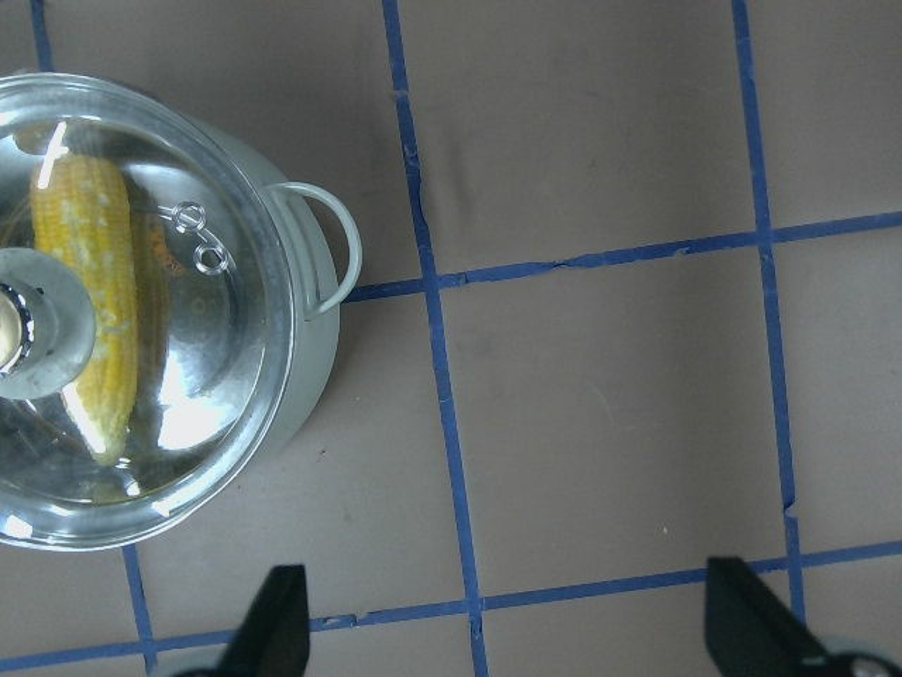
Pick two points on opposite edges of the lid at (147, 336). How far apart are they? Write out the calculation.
Physical size ~ 22.0 cm
Edges: (147, 98), (147, 533)
Apparent size = 533 - 98 = 435 px
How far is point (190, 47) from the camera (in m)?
0.449
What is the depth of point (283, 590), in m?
0.131
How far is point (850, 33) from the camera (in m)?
0.446
